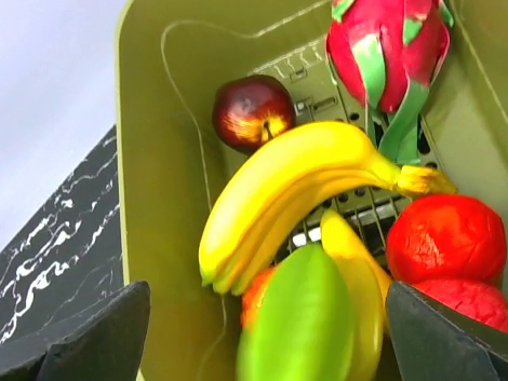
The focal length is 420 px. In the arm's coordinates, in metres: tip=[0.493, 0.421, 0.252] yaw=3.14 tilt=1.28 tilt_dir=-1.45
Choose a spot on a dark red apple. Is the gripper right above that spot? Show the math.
Dark red apple: pixel (252, 111)
Where the gripper would land: (329, 328)
Offset right in the image ≈ -0.072 m
Offset up in the image ≈ 0.201 m
Image right, in the arm's axes = (cos(yaw), sin(yaw)) = (cos(3.14), sin(3.14)) = (-1.000, 0.002)
Image up, in the arm's axes = (-sin(yaw), cos(yaw)) = (-0.002, -1.000)
Move = offset right × image right + offset up × image up = -0.072 × (-1.000, 0.002) + 0.201 × (-0.002, -1.000) = (0.072, -0.201) m
Goal = tip + move = (0.493, 0.421) + (0.072, -0.201) = (0.565, 0.220) m
Length of the move = √(0.072² + (-0.201)²) = 0.214 m
Lined up (within 0.02 m)? 0.214 ≥ 0.02, so no
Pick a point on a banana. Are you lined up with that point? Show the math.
Banana: pixel (290, 189)
Where the gripper would land: (329, 328)
Offset right in the image ≈ -0.034 m
Offset up in the image ≈ 0.108 m
Image right, in the arm's axes = (cos(yaw), sin(yaw)) = (cos(3.14), sin(3.14)) = (-1.000, 0.002)
Image up, in the arm's axes = (-sin(yaw), cos(yaw)) = (-0.002, -1.000)
Move = offset right × image right + offset up × image up = -0.034 × (-1.000, 0.002) + 0.108 × (-0.002, -1.000) = (0.034, -0.108) m
Goal = tip + move = (0.493, 0.421) + (0.034, -0.108) = (0.527, 0.313) m
Length of the move = √(0.034² + (-0.108)²) = 0.113 m
Lined up (within 0.02 m)? 0.113 ≥ 0.02, so no
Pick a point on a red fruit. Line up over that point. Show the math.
Red fruit: pixel (446, 237)
Where the gripper would land: (329, 328)
Offset right in the image ≈ 0.064 m
Offset up in the image ≈ 0.061 m
Image right, in the arm's axes = (cos(yaw), sin(yaw)) = (cos(3.14), sin(3.14)) = (-1.000, 0.002)
Image up, in the arm's axes = (-sin(yaw), cos(yaw)) = (-0.002, -1.000)
Move = offset right × image right + offset up × image up = 0.064 × (-1.000, 0.002) + 0.061 × (-0.002, -1.000) = (-0.064, -0.061) m
Goal = tip + move = (0.493, 0.421) + (-0.064, -0.061) = (0.429, 0.360) m
Length of the move = √((-0.064)² + (-0.061)²) = 0.088 m
Lined up to begin with (within 0.02 m)? 0.088 ≥ 0.02, so no
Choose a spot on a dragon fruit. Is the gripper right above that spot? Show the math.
Dragon fruit: pixel (387, 38)
Where the gripper would land: (329, 328)
Offset right in the image ≈ 0.048 m
Offset up in the image ≈ 0.214 m
Image right, in the arm's axes = (cos(yaw), sin(yaw)) = (cos(3.14), sin(3.14)) = (-1.000, 0.002)
Image up, in the arm's axes = (-sin(yaw), cos(yaw)) = (-0.002, -1.000)
Move = offset right × image right + offset up × image up = 0.048 × (-1.000, 0.002) + 0.214 × (-0.002, -1.000) = (-0.048, -0.214) m
Goal = tip + move = (0.493, 0.421) + (-0.048, -0.214) = (0.445, 0.207) m
Length of the move = √((-0.048)² + (-0.214)²) = 0.219 m
Lined up (within 0.02 m)? 0.219 ≥ 0.02, so no
